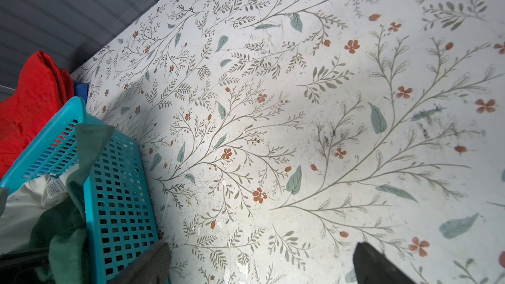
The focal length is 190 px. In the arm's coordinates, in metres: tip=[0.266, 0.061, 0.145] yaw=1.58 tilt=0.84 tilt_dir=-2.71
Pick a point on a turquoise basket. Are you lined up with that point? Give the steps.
Turquoise basket: at (121, 227)
Spot straight below the gripper: (310, 224)
Offset right in the picture: about -0.226 m
Offset up in the picture: about -0.006 m
Picture right, in the arm's axes = (cos(yaw), sin(yaw)) = (cos(1.58), sin(1.58)) = (-0.009, 1.000)
Picture up, in the arm's axes = (-sin(yaw), cos(yaw)) = (-1.000, -0.009)
Move = offset right * picture right + offset up * picture up = -0.226 * (-0.009, 1.000) + (-0.006) * (-1.000, -0.009) = (0.008, -0.226) m
New position = tip + move = (0.266, 0.061) + (0.008, -0.226) = (0.274, -0.165) m
Distance to move = sqrt(0.008^2 + (-0.226)^2) = 0.226 m
Lined up (within 0.02 m)? 0.226 >= 0.02, so no
